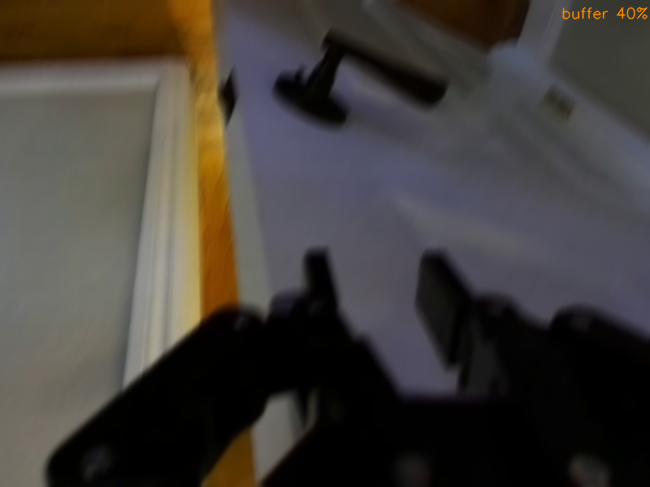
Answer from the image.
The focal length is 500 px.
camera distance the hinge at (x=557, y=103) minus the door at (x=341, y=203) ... 87.7 cm
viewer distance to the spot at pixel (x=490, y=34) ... 154.0 cm
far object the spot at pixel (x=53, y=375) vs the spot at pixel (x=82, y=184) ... the spot at pixel (x=82, y=184)
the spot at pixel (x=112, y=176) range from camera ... 88.6 cm
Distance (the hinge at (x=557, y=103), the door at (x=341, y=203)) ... 106.0 cm
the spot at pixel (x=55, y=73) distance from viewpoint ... 119.8 cm
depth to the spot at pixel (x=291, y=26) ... 59.9 cm
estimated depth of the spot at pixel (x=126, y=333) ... 61.0 cm
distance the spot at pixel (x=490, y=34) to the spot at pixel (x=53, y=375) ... 149.6 cm
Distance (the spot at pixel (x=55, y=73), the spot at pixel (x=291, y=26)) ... 88.5 cm
